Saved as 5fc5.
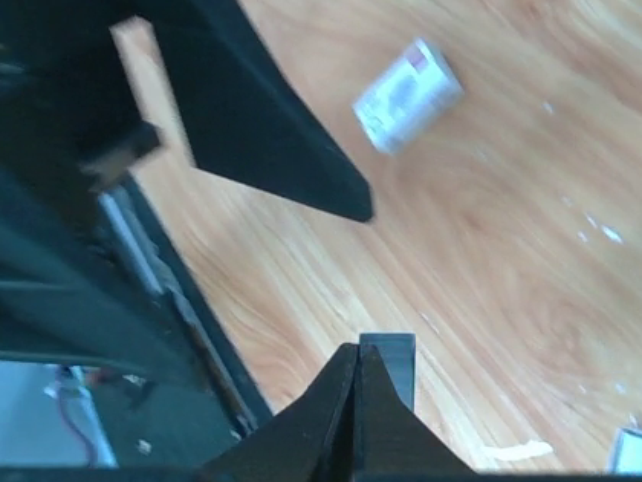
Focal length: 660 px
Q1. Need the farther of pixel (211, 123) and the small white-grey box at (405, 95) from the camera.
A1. The small white-grey box at (405, 95) is further away.

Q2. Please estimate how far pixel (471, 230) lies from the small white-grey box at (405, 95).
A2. I'd say 8.1cm.

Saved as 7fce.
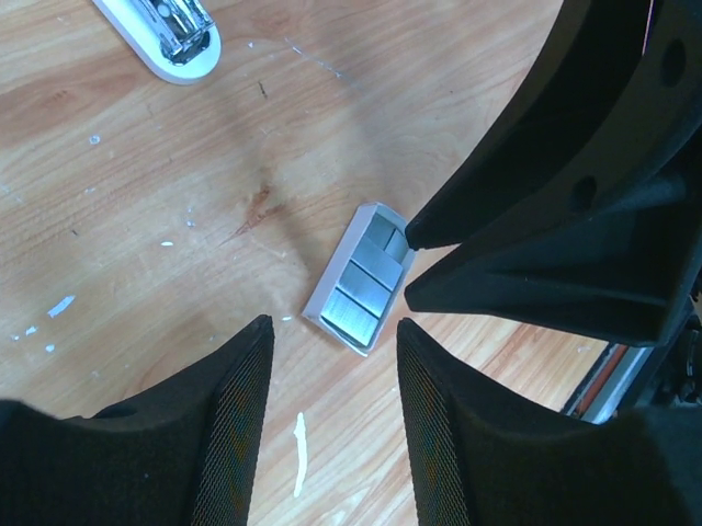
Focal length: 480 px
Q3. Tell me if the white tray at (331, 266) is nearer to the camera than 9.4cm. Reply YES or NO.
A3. NO

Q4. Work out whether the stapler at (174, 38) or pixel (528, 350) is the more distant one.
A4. It would be pixel (528, 350).

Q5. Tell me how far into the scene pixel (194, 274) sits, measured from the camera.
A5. About 16.8cm from the camera.

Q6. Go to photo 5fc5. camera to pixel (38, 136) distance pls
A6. It's about 18.9cm away.

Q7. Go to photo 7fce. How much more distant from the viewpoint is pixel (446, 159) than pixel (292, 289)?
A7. by 4.9cm

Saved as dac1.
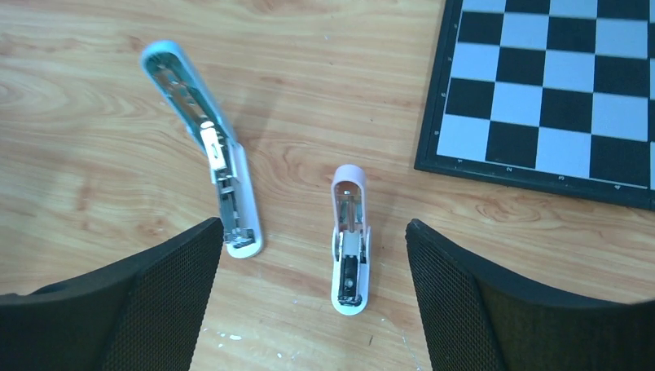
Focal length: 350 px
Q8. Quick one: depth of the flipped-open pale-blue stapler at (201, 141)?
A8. About 29.3cm from the camera.

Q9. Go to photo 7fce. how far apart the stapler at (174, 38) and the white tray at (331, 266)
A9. 9.9cm or so.

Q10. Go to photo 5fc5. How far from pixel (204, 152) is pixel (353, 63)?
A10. I get 20.5cm.

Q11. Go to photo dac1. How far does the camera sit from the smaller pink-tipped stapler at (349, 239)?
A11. About 26.4cm.

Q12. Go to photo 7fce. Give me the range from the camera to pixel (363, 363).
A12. It's roughly 21.0cm from the lens.

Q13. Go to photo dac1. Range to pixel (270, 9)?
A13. Maybe 37.8cm.

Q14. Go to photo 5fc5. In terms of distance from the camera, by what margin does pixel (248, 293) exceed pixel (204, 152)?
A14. Pixel (248, 293) is 21.5cm farther back.

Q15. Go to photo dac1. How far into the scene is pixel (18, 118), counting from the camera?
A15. Somewhere near 39.0cm.

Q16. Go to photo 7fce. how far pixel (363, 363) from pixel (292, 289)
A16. About 4.9cm.

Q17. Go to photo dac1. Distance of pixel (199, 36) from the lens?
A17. Looks like 38.3cm.

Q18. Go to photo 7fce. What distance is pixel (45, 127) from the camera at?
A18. Close to 14.2cm.

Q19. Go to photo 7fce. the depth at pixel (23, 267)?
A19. I'd estimate 13.9cm.

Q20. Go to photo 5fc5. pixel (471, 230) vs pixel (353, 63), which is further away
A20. Pixel (353, 63) is further away.

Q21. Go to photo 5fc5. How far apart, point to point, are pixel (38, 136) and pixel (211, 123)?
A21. About 4.9cm apart.

